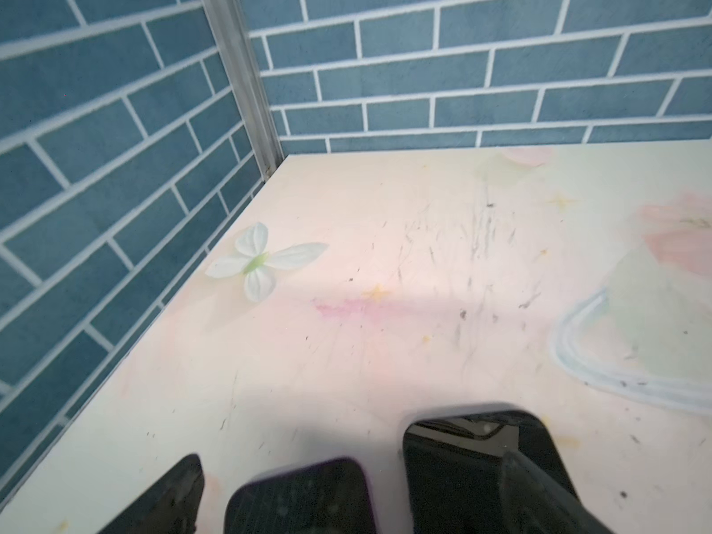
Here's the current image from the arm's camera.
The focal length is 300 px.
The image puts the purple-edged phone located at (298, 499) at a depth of 13.8 cm.
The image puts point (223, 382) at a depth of 20.1 cm.
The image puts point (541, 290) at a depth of 22.2 cm.
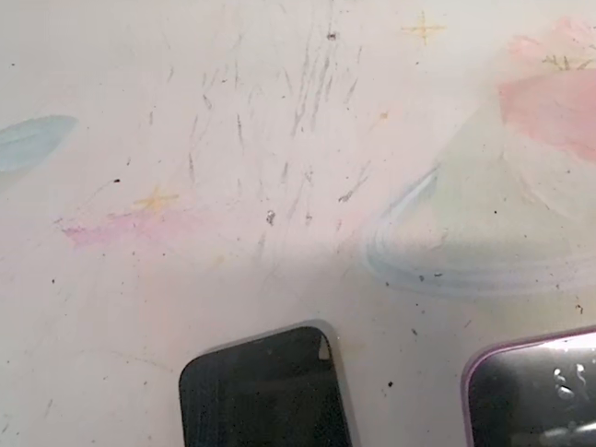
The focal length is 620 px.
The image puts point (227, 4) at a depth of 46.3 cm.
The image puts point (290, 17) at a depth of 44.7 cm.
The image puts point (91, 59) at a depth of 45.6 cm.
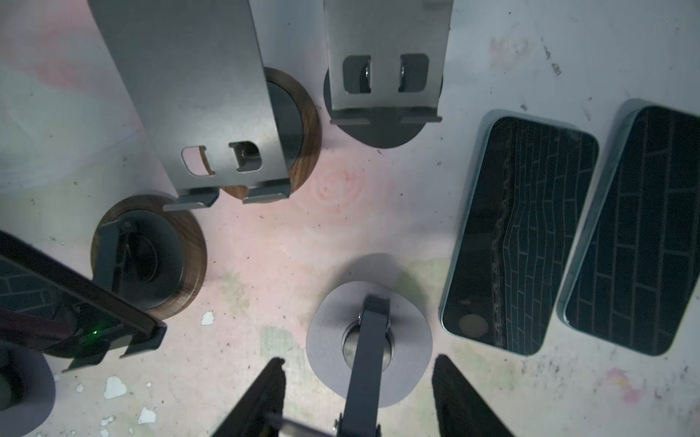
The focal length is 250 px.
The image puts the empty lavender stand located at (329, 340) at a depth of 16.8 cm.
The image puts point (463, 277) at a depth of 17.3 cm.
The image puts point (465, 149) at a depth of 17.8 cm.
